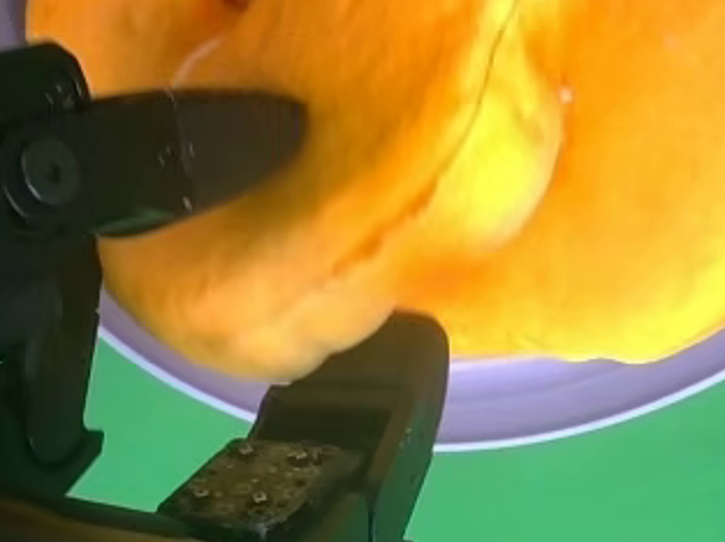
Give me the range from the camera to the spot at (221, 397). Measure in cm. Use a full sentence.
In camera coordinates, the spot at (221, 397) has a depth of 21.5 cm.
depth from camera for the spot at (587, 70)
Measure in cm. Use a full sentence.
Measured from the camera, the spot at (587, 70) is 15.0 cm away.
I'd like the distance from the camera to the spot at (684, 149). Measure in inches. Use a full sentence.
Relative to the camera, the spot at (684, 149) sits at a depth of 6.0 in.
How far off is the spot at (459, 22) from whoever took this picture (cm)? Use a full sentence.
The spot at (459, 22) is at a depth of 14.3 cm.
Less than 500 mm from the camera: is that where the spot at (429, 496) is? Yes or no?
yes
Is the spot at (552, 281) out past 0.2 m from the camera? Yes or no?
no
